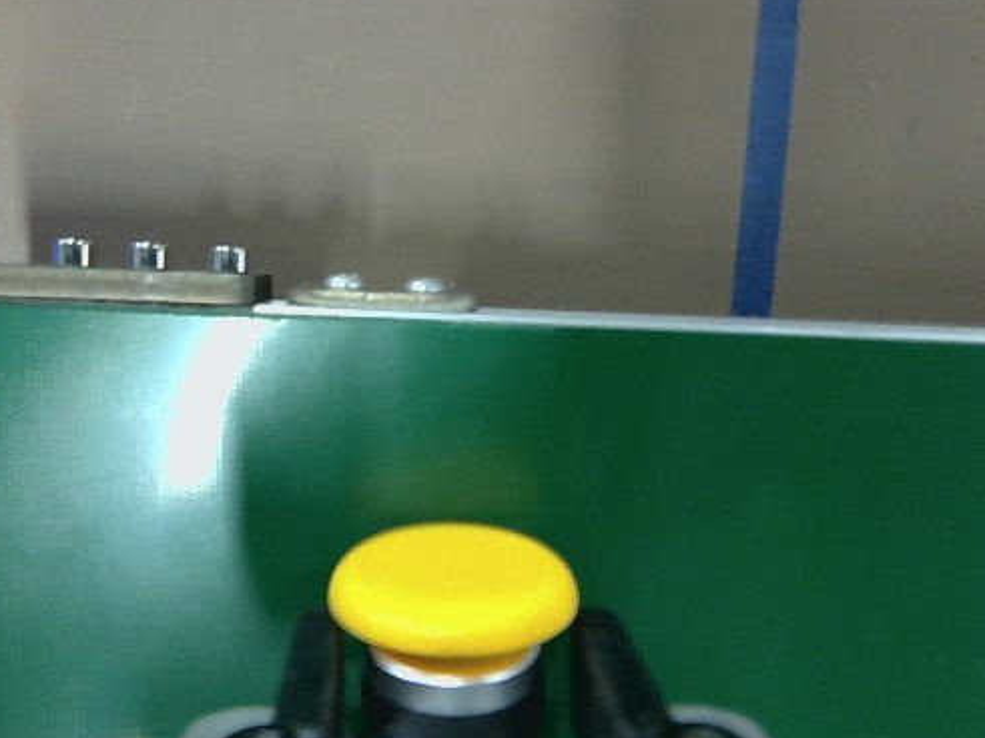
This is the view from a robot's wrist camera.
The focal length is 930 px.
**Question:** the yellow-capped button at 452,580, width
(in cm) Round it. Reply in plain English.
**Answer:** The real width of the yellow-capped button at 452,580 is roughly 4 cm.

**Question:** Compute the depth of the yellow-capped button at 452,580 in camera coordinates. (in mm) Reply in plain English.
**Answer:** Looking through the camera, the yellow-capped button at 452,580 is about 149 mm away.

